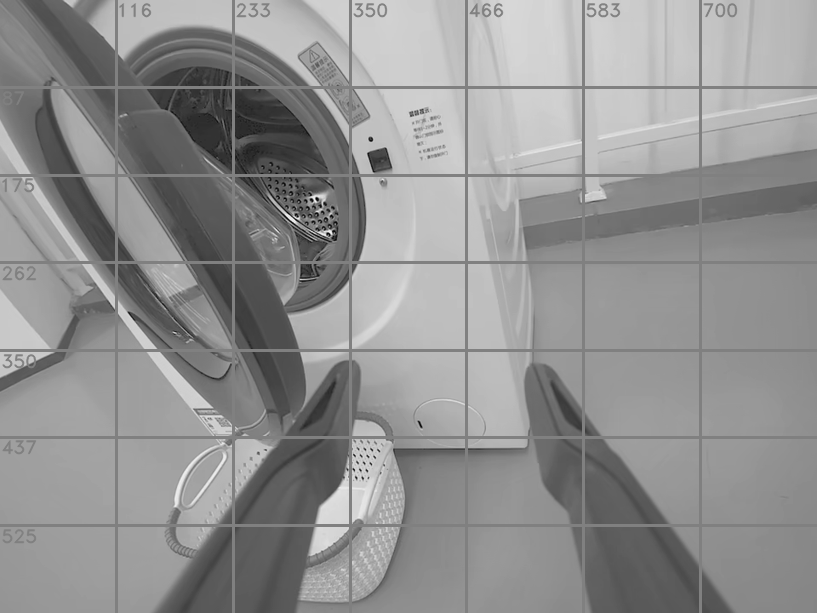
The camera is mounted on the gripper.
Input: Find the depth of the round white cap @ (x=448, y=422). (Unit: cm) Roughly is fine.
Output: 59cm.
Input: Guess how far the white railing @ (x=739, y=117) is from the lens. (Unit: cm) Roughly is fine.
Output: 97cm.
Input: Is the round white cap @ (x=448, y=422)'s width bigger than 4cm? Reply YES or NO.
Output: YES.
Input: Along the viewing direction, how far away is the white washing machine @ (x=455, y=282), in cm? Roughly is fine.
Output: 47cm.
